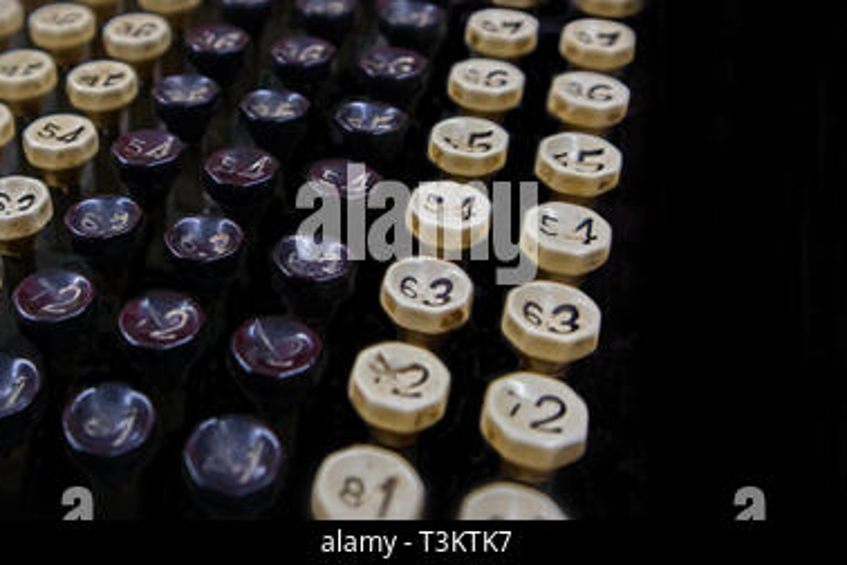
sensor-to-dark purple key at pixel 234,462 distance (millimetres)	176
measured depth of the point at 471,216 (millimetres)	212
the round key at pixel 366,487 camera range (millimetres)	174
